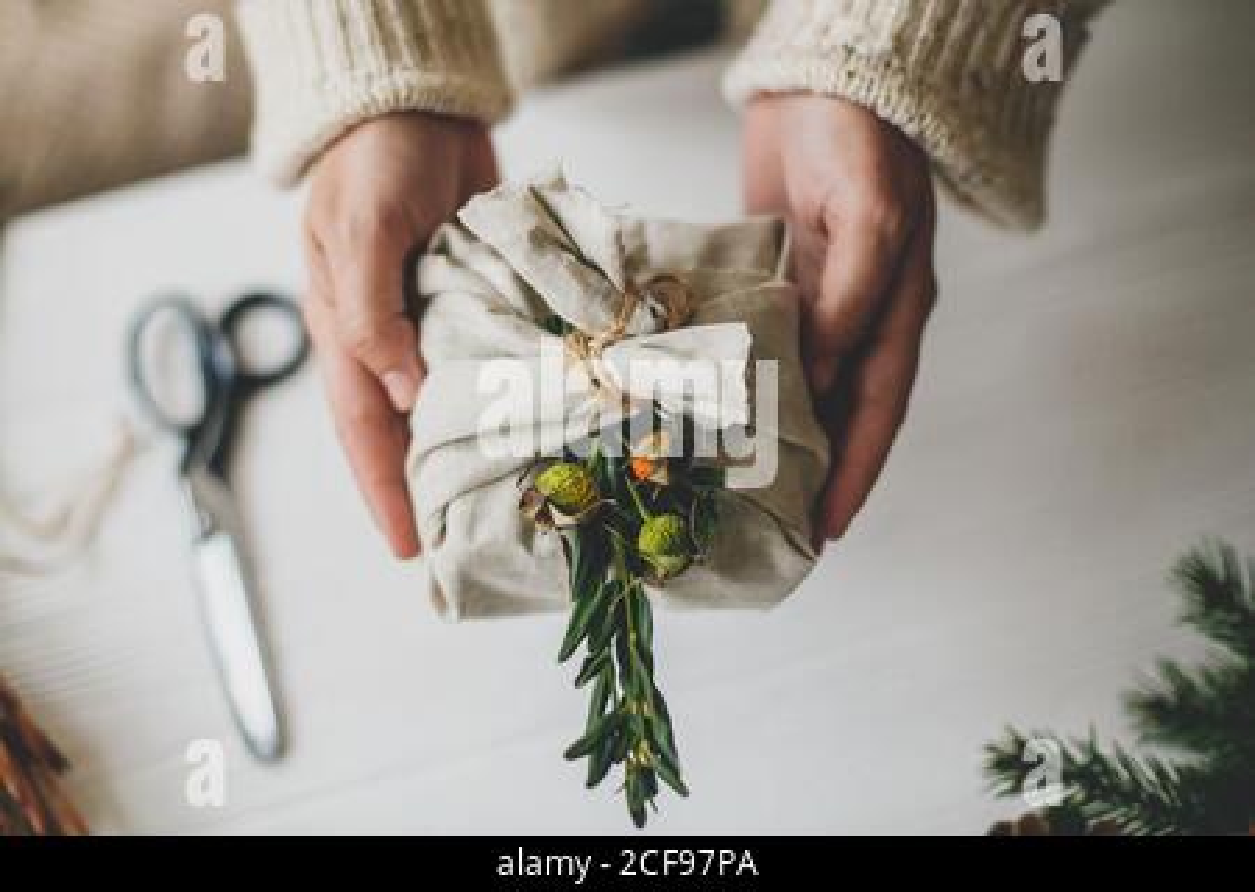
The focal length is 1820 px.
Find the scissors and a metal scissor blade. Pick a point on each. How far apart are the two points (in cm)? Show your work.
Scissors: pixel (213, 483), depth ≈ 80.7 cm
Metal scissor blade: pixel (232, 617), depth ≈ 78.3 cm
Offset across the image ≈ 5.9 cm
Depth offset = 80.7 − 78.3 = 2.4 cm
Total distance = √(offset across the image² + depth offset²) = √(5.9² + 2.4²) = 6.4 cm
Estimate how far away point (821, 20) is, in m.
0.726
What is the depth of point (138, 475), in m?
0.819
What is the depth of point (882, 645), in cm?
77.6
